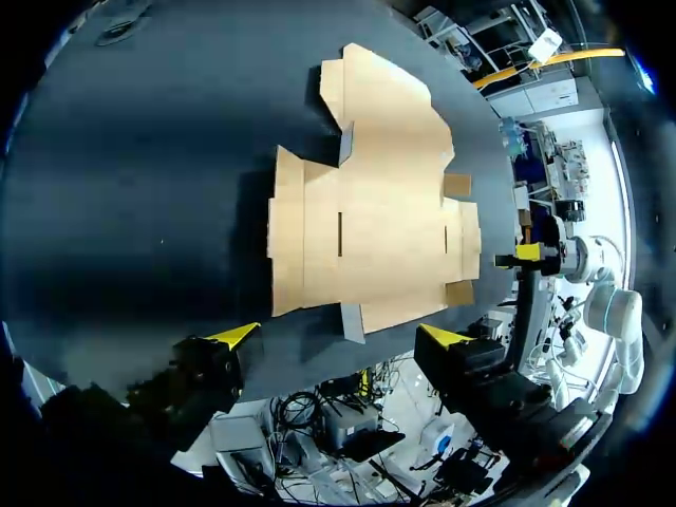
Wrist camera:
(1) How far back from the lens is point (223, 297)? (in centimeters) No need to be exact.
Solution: 16 centimeters.
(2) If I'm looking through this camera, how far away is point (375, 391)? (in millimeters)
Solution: 1208 millimeters.
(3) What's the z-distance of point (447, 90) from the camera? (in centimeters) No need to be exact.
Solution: 37 centimeters.
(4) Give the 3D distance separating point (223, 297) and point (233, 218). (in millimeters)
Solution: 67 millimeters.
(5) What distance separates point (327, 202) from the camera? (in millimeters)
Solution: 214 millimeters.
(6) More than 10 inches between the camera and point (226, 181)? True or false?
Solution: False.
